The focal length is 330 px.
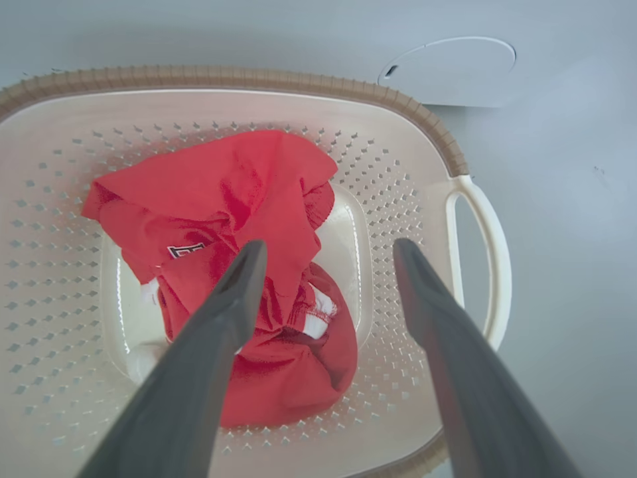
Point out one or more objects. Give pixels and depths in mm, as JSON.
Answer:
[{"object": "clothes", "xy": [231, 200], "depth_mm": 227}, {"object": "basket", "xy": [32, 220], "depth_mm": 213}]

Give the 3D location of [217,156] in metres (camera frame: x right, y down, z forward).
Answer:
(-0.068, -0.056, 0.225)

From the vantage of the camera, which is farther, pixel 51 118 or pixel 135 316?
pixel 135 316

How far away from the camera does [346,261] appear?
0.351m

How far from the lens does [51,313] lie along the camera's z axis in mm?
235

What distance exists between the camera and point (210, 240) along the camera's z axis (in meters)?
0.239

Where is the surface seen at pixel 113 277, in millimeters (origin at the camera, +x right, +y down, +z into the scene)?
(-181, 34, 298)

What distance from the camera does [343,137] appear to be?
0.247m

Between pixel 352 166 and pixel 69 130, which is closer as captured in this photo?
pixel 69 130

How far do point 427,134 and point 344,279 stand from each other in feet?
0.582

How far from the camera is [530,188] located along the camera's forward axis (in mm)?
396

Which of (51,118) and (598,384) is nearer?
(51,118)

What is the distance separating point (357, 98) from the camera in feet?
0.683

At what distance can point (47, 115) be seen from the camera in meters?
0.188

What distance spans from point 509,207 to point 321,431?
0.330 meters

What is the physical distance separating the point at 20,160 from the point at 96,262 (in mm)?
110

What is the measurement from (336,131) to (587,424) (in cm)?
46.6

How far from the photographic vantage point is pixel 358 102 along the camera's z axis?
209 mm
